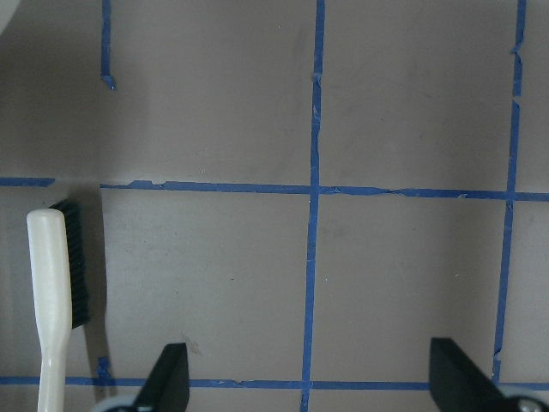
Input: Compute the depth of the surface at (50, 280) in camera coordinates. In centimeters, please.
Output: Approx. 40.9 centimeters
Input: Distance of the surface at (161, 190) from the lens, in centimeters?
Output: Approx. 45.7 centimeters
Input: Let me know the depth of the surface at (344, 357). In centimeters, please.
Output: Approx. 48.4 centimeters
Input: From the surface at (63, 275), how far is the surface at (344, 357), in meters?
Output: Approx. 0.332 meters
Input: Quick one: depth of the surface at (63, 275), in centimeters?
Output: Approx. 41.3 centimeters
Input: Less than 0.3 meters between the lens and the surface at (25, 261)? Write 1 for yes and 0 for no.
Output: 0
